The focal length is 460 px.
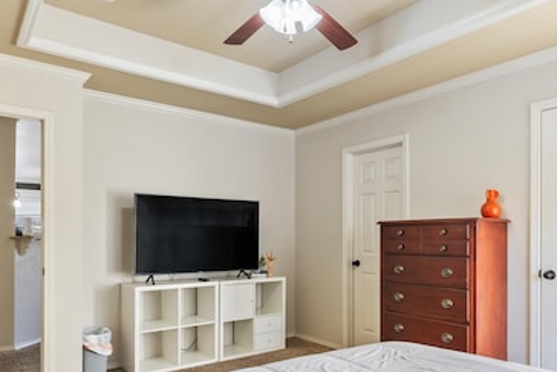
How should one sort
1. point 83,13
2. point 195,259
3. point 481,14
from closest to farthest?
point 481,14
point 83,13
point 195,259

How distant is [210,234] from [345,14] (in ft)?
7.49

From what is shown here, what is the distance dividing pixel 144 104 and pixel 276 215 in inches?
69.3

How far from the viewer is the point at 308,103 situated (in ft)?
14.1

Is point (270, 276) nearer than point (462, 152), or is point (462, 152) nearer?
point (462, 152)

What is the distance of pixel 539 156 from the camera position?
3050 millimetres

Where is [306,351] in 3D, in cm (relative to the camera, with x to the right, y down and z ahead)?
(29, 166, 449)

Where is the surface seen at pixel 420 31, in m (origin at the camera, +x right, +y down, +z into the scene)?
(0.92, -0.98, 3.04)

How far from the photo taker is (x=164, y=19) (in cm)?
343

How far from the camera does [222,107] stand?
454 cm

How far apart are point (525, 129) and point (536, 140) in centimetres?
12

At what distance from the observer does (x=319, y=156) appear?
16.5 feet

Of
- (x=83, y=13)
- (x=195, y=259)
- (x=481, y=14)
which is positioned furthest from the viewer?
(x=195, y=259)

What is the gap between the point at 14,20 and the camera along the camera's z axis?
2.94m

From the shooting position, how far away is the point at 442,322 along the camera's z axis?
2.98 m

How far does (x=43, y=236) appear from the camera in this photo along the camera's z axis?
136 inches

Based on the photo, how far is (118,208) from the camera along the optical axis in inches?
168

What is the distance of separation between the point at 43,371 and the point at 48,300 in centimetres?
51

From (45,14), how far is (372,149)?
277 centimetres

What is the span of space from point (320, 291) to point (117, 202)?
2195 millimetres

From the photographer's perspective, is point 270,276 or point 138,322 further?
point 270,276

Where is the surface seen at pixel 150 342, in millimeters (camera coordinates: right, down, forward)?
(-1174, 1457, 4285)
